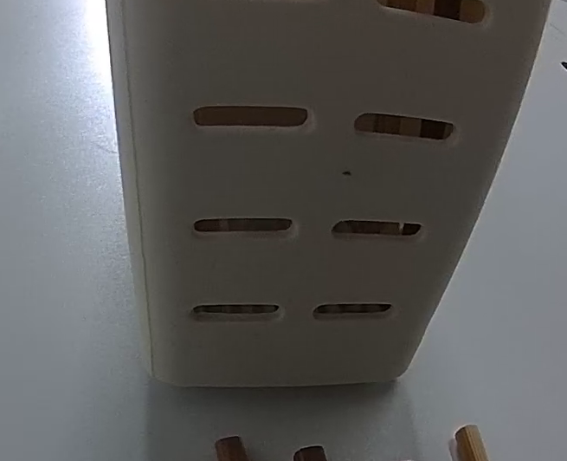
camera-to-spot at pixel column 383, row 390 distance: 14.8 cm.
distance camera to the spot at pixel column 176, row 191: 9.3 cm.
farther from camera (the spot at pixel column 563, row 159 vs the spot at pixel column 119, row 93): The spot at pixel column 563, row 159.
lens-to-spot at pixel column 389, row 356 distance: 13.6 cm.
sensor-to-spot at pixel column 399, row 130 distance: 9.1 cm.
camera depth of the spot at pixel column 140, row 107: 8.3 cm.
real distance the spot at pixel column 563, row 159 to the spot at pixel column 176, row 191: 28.9 cm.
